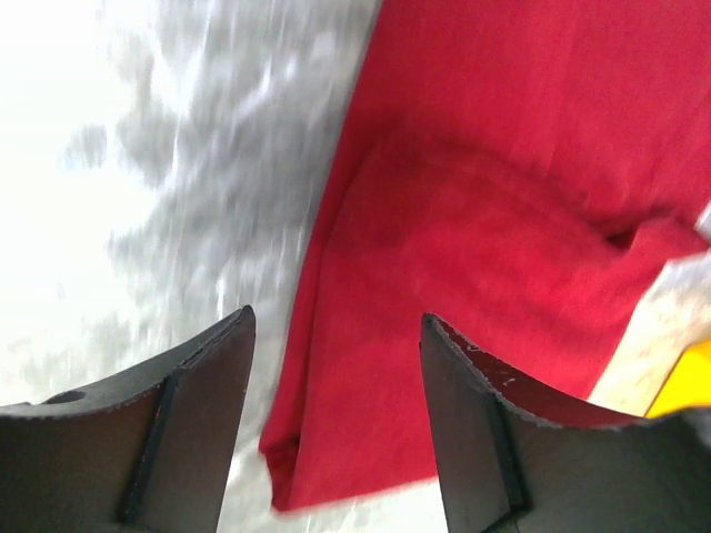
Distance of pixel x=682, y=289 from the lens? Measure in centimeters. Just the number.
33.0

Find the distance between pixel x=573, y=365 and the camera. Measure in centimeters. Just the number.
28.4

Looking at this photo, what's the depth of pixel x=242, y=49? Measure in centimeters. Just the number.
14.2

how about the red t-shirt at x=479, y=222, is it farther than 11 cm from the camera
yes

